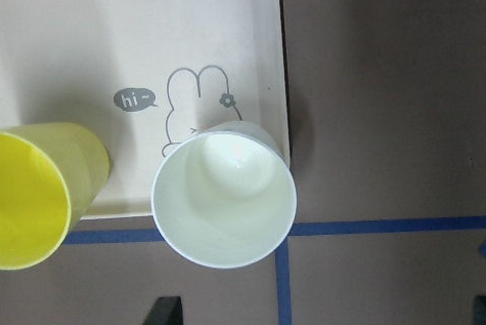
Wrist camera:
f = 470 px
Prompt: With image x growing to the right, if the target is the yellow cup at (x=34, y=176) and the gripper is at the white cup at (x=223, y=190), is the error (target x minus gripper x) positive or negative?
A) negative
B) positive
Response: A) negative

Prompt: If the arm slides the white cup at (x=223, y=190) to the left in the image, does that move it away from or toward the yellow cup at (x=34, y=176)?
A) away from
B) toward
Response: B) toward

